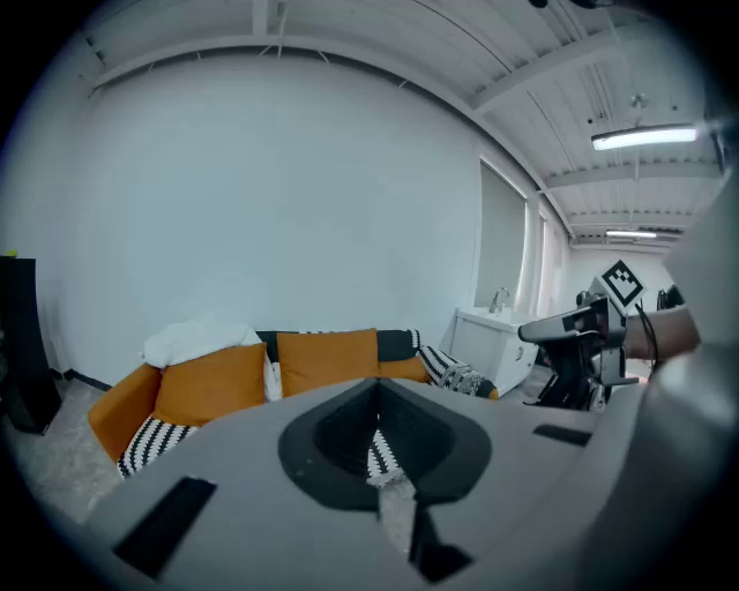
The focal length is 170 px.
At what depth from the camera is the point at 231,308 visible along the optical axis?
79.7 centimetres

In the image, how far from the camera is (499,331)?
1.058 m

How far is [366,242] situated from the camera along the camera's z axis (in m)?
1.043

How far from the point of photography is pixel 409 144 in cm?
104.5

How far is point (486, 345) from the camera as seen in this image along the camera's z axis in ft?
3.732

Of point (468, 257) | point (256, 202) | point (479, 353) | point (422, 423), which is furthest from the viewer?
point (468, 257)

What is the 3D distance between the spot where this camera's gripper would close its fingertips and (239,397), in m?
0.775

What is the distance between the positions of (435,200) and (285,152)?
107.3 cm

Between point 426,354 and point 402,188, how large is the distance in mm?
1138

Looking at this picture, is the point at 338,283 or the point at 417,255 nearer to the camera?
the point at 338,283

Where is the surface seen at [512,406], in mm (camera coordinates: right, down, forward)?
(64, 51, 59)

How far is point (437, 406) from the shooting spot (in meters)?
0.070

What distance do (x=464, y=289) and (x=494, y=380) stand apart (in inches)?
30.80

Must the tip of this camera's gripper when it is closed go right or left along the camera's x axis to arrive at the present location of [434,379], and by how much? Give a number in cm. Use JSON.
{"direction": "right", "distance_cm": 37.5}

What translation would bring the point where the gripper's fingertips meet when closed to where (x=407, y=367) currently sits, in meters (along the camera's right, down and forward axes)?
(0.213, 0.390, 0.903)

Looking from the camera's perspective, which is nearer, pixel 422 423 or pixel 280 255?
pixel 422 423

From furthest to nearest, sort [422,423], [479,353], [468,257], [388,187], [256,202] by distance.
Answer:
1. [468,257]
2. [479,353]
3. [388,187]
4. [256,202]
5. [422,423]

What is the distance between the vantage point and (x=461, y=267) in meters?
1.378

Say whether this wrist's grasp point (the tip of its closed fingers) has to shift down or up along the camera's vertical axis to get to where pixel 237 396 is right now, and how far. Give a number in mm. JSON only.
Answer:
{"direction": "down", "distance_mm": 353}

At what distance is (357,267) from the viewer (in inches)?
41.03

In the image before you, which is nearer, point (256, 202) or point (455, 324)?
point (256, 202)

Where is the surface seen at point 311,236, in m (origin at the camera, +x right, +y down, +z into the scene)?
(-0.333, -0.333, 0.917)

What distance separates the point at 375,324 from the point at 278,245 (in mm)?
759

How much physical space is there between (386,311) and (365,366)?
1.384ft

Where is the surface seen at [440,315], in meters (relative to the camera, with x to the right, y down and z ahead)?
(0.563, 0.164, 1.351)

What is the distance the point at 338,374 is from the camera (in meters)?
0.782

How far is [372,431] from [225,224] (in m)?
1.103
